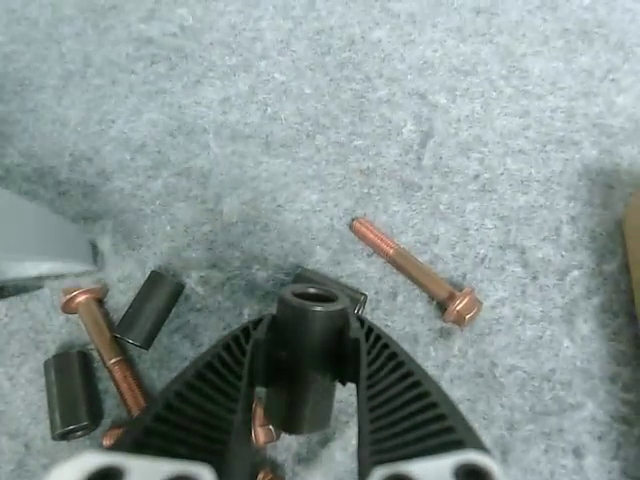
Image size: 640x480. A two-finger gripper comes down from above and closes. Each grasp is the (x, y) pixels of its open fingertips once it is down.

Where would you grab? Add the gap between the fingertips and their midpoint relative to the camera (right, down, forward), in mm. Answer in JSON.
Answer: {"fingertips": [[117, 375], [187, 257]], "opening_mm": 62, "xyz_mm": [-84, 34, 213]}

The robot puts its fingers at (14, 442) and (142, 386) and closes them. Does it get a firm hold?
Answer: Yes

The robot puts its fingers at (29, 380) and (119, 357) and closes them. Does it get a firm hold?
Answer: No

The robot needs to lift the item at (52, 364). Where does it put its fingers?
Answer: [[36, 337], [111, 471]]

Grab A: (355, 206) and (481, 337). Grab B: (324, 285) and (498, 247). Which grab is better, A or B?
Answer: A

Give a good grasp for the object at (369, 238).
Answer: [[351, 210], [477, 338]]

